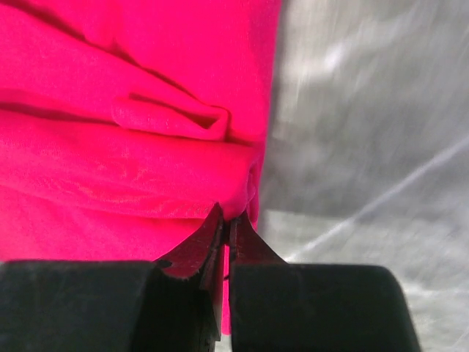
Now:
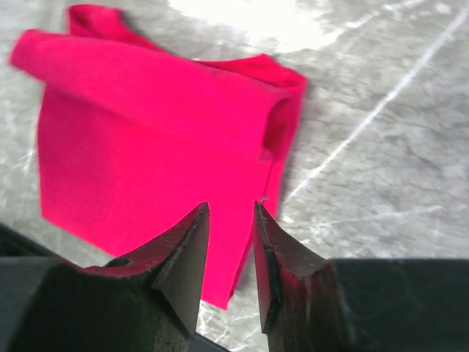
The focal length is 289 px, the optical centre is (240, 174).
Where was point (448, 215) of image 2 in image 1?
out of view
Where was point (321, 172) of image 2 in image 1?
[317, 247]
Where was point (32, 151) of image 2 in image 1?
out of view
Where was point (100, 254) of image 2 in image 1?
hidden
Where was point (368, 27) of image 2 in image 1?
[406, 41]
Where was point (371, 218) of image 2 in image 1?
hidden
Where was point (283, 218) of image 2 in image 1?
hidden
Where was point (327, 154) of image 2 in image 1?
[325, 228]
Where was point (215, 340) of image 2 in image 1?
out of view
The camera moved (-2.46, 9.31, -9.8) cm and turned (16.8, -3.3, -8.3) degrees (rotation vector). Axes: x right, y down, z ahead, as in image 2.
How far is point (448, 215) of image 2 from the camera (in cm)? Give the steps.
In image 1: out of view, so can't triangulate
Estimated depth ~ 21.2 cm
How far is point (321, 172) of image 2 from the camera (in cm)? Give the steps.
In image 1: (317, 247)
Lens distortion: small
Corrected for the turn = (317, 247) rotated by (-16.8, 3.3, 8.3) degrees = (327, 364)
Shift in y = 364 - 172 = 192 px
Pixels from centre = 364 - 174 = 190 px
Depth = (focal length * move down - pixels from centre * move ahead) / shift = (289 * 9.31 - 190 * (-9.8)) / 192 = (2690.59 - (-1862)) / 192 = 4552.59 / 192 = 23.7 cm
